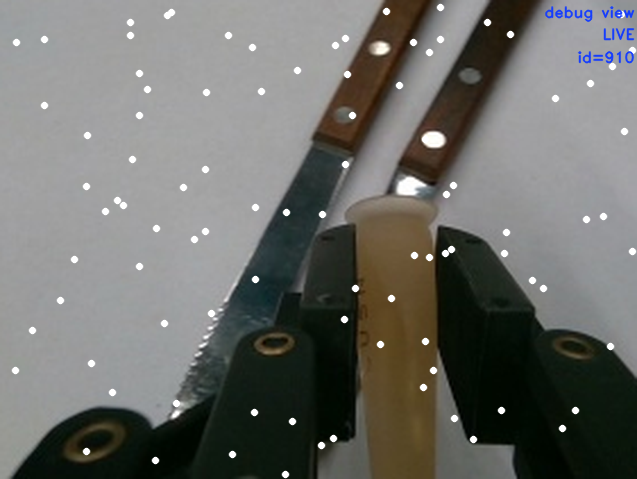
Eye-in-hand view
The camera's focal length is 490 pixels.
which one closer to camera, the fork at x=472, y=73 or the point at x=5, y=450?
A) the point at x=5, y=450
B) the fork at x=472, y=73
A
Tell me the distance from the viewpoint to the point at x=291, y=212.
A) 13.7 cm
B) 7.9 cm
A
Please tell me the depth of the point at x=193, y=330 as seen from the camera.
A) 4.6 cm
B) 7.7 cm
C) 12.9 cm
C
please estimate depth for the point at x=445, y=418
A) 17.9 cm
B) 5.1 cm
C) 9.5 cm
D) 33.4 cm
C
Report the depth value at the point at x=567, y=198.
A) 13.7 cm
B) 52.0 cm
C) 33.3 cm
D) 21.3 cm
A
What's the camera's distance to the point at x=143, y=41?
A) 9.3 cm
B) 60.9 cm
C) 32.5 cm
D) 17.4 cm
D
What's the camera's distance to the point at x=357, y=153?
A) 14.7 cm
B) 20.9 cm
A
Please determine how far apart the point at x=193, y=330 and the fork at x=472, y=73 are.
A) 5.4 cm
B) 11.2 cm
B
